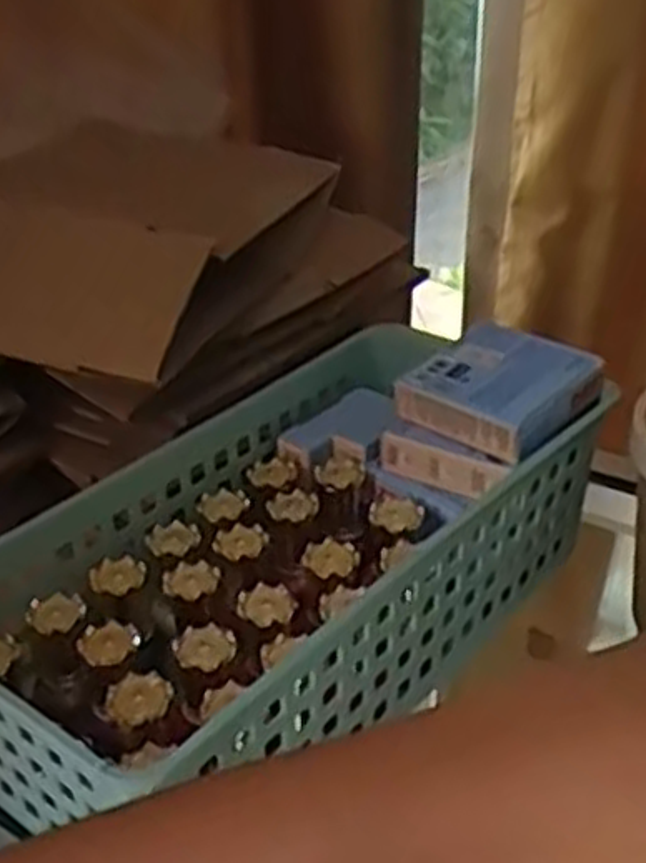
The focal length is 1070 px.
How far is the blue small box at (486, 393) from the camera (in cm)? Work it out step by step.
Edge pixels: (396, 409), (603, 362)
Real span ≈ 9.1 cm
Span in the image = √((603 − 396)² + (409 − 362)²) = 212 px
Distance = focal length × real span / span in the image = 1070 × 9.1 / 212 = 45.9 cm
